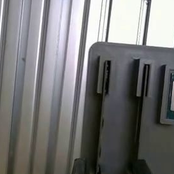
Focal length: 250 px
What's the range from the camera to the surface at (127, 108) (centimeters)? 26cm
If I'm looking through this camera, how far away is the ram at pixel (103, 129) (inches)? 10in
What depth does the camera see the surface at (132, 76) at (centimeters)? 26cm
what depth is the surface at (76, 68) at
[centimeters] 26cm
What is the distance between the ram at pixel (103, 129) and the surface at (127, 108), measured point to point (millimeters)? 33mm
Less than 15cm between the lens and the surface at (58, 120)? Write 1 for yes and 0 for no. 0
